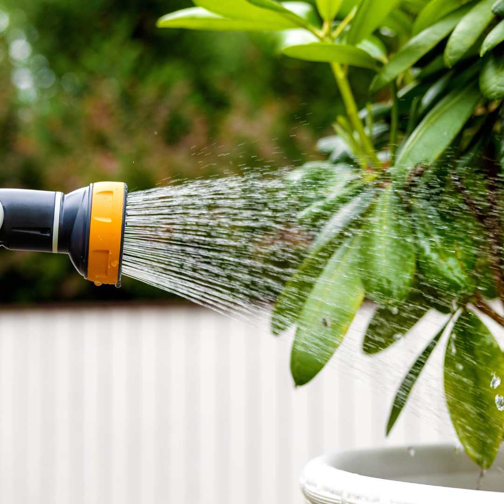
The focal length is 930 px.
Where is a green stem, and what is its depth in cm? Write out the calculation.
Pixel: (353, 113)
Opposite edges: (333, 63), (375, 165)
Size in pixels = √((375 - 333)² + (165 - 63)²) = 110 px
True size ≈ 8.0 cm
Depth = focal length × true size / size in pixels = 930 × 8.0 / 110 = 67.6 cm
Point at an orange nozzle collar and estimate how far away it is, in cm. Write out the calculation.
Pixel: (107, 232)
Opposite edges: (102, 283), (109, 182)
Size in pixels = √((109 - 102)² + (283 - 182)²) = 101 px
True size ≈ 5.6 cm
Depth = focal length × true size / size in pixels = 930 × 5.6 / 101 = 51.6 cm
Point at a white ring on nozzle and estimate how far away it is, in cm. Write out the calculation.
Pixel: (56, 221)
Opposite edges: (54, 253), (58, 192)
Size in pixels = √((58 - 54)² + (253 - 192)²) = 61 px
True size ≈ 3.4 cm
Depth = focal length × true size / size in pixels = 930 × 3.4 / 61 = 51.8 cm
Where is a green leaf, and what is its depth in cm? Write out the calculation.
Pixel: (327, 313)
Opposite edges: (297, 385), (358, 237)
Size in pixels = √((358 - 297)² + (385 - 237)²) = 160 px
True size ≈ 9.9 cm
Depth = focal length × true size / size in pixels = 930 × 9.9 / 160 = 57.5 cm
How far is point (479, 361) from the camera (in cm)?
56.7
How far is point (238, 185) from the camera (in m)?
0.643
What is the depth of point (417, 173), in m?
0.580
